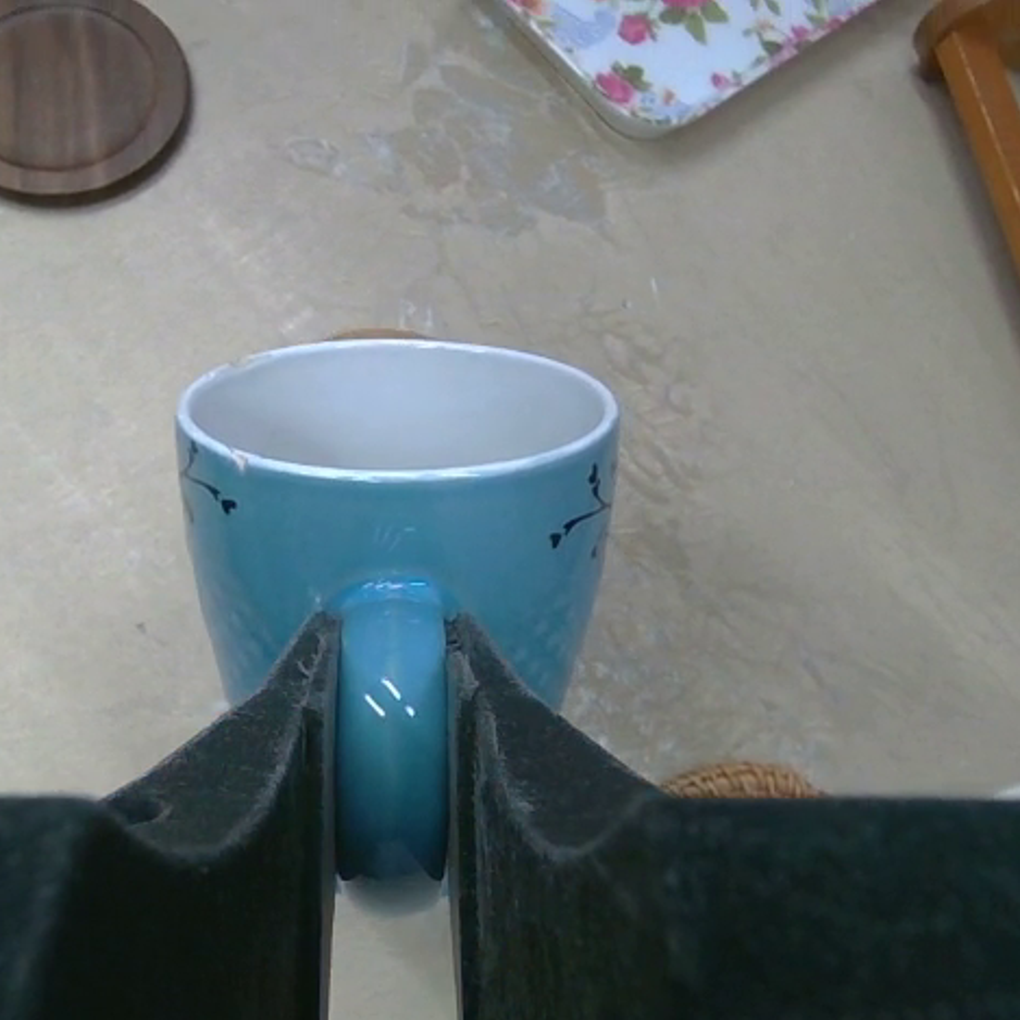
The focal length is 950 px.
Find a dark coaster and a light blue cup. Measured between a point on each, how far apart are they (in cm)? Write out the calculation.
Dark coaster: pixel (55, 94), depth ≈ 32.4 cm
Light blue cup: pixel (444, 496), depth ≈ 14.9 cm
Gap across the image ≈ 19.3 cm
Depth gap = 32.4 − 14.9 = 17.5 cm
Distance = √(gap across the image² + depth gap²) = √(19.3² + 17.5²) = 26.1 cm
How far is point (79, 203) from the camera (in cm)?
31.9
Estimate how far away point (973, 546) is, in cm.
31.1
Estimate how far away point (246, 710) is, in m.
0.102
